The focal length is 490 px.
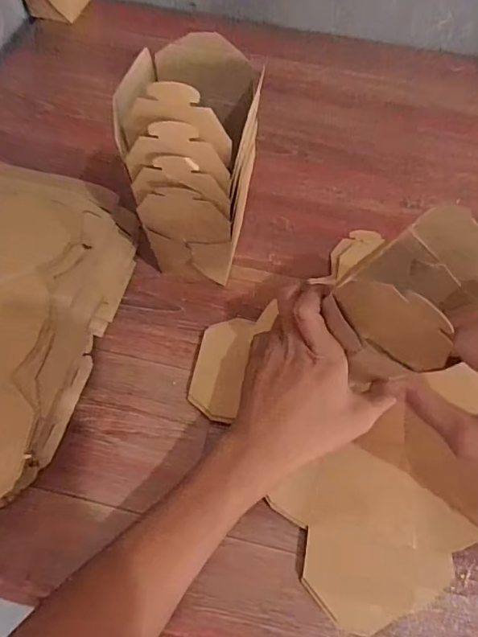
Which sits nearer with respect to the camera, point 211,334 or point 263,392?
point 263,392

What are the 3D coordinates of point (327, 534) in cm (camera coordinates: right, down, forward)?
(6.8, 16.4, 37.4)

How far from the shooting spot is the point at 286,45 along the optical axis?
28.86 inches

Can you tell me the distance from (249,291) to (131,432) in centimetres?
18.0

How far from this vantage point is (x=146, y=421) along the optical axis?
423 mm

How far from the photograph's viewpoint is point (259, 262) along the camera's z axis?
1.700 ft

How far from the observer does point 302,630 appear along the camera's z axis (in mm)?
351

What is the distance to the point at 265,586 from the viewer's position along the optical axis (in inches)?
14.33

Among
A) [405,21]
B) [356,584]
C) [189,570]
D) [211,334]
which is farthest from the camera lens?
[405,21]

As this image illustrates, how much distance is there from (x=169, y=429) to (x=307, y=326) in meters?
0.159

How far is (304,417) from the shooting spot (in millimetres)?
345

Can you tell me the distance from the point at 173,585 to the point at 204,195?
0.910 feet

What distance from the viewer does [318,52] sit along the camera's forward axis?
717 mm

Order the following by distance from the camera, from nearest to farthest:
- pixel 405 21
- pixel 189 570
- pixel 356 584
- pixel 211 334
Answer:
1. pixel 189 570
2. pixel 356 584
3. pixel 211 334
4. pixel 405 21

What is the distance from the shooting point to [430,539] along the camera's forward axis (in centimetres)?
37.4

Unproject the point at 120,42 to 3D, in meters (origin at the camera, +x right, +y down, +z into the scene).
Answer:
(-0.168, -0.390, 0.695)

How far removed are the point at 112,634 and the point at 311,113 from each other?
60.5 centimetres

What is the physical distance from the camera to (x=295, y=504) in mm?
383

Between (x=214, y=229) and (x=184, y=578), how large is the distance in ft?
0.866

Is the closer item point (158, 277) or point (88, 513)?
point (88, 513)

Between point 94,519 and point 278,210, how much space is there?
36.8cm

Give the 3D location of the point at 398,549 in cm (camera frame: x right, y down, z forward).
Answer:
(12.0, 17.4, 37.1)
